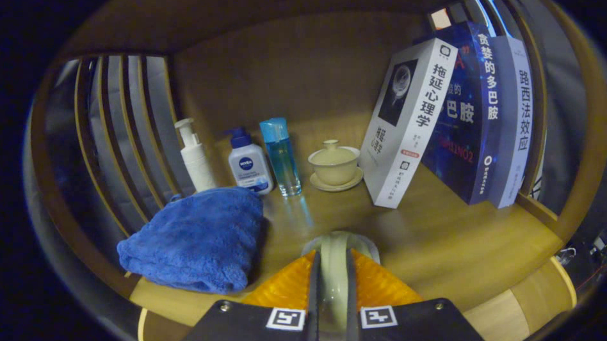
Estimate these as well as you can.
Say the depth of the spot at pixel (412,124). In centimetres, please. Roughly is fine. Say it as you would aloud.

twenty centimetres

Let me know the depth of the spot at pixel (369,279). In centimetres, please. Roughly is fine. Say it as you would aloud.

nine centimetres

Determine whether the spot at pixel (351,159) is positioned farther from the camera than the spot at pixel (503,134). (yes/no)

yes

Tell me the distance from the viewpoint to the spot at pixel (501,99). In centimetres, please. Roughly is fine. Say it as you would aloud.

fourteen centimetres

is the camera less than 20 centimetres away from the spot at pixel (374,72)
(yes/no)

no

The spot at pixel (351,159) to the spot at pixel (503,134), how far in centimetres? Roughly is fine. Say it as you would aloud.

twenty-one centimetres

